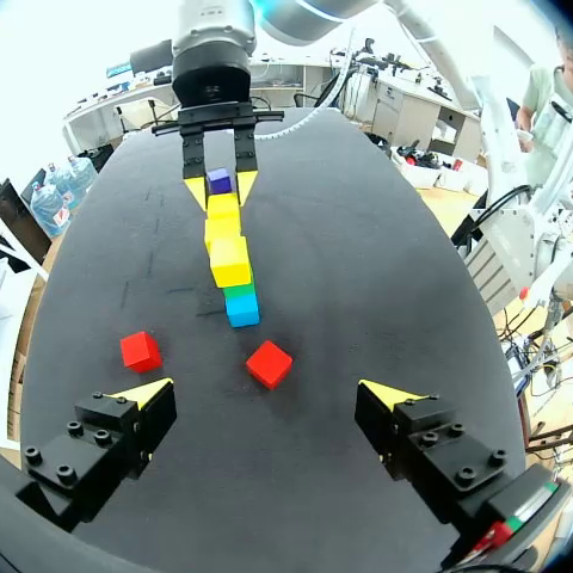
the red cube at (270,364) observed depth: 8.4 inches
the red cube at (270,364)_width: 1.3 inches
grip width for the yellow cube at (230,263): 1.2 inches
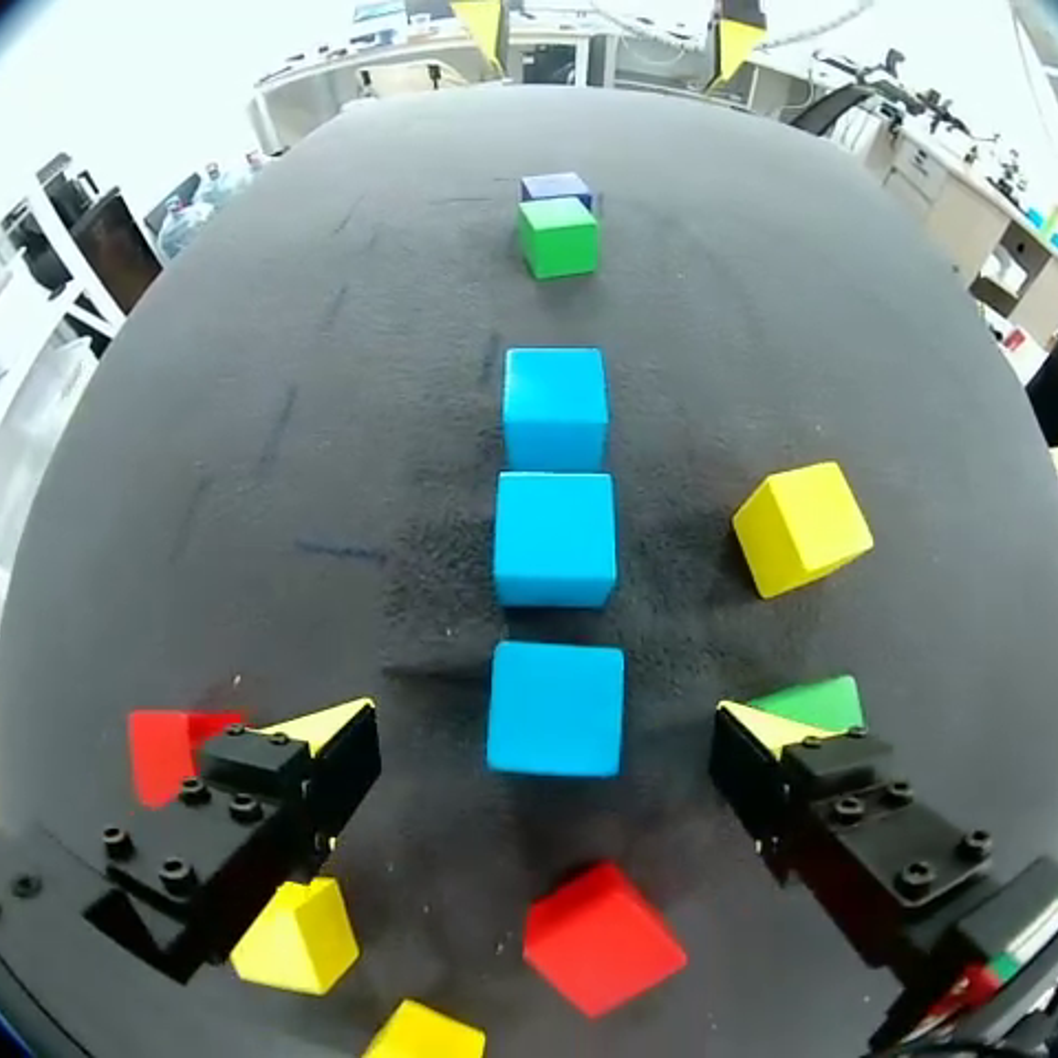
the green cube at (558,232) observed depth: 6.9 inches
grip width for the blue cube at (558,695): 1.2 inches
